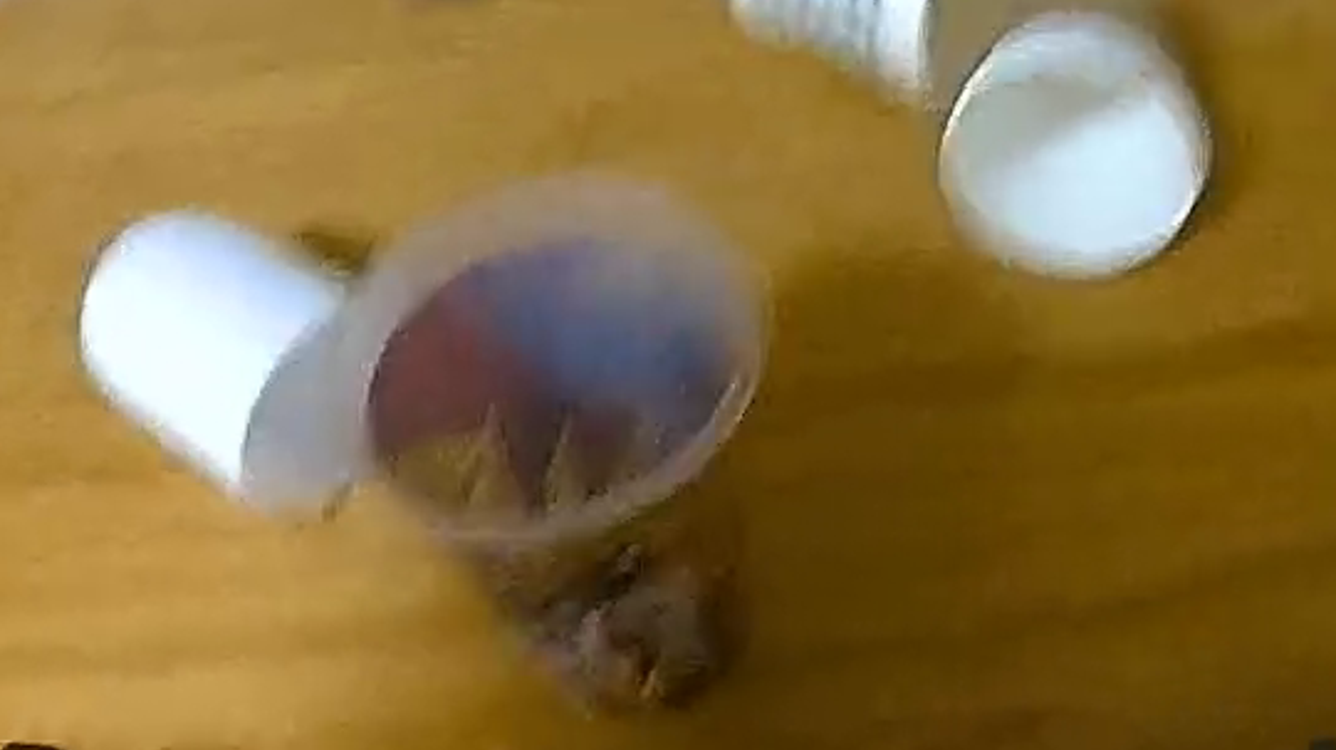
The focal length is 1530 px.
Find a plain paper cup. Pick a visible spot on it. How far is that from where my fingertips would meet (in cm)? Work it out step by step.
Where the fingertips would meet: at (711, 748), depth ≈ 12.9 cm
Plain paper cup: at (201, 330), depth ≈ 40.0 cm
Forward = object depth - fingertip depth = 40.0 - 12.9 = 27.1 cm
Right of the fingertips ≈ -13.6 cm
Down from the fingertips ≈ -3.6 cm
Total distance = √(forward² + right² + down²) = √(27.1² + (-13.6)² + (-3.6)²) = 30.5 cm
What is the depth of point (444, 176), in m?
0.504
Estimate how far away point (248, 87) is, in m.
0.554
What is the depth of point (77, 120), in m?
0.563
